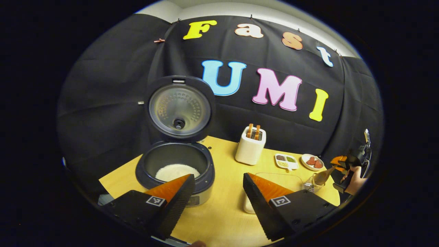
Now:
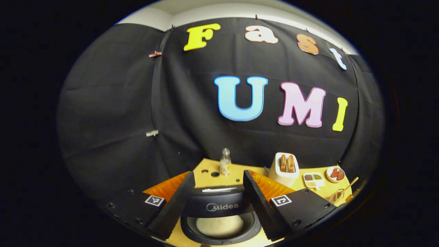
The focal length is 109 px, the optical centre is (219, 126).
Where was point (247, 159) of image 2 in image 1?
[222, 132]
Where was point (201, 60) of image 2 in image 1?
[195, 47]
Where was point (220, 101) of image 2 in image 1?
[204, 78]
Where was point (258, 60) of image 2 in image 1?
[241, 49]
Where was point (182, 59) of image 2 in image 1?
[180, 46]
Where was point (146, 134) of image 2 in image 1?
[138, 102]
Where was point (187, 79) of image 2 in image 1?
[181, 60]
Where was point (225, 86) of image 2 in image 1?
[210, 68]
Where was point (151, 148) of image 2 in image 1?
[139, 114]
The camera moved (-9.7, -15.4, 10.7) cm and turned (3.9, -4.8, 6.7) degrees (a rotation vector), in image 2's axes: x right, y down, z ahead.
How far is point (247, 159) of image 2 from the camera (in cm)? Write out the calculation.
In image 1: (222, 132)
Lens distortion: too large to triangulate
Depth by eye ≈ 67.9 cm
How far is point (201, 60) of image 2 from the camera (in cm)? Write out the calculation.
In image 1: (195, 47)
Lens distortion: too large to triangulate
Depth by eye ≈ 61.7 cm
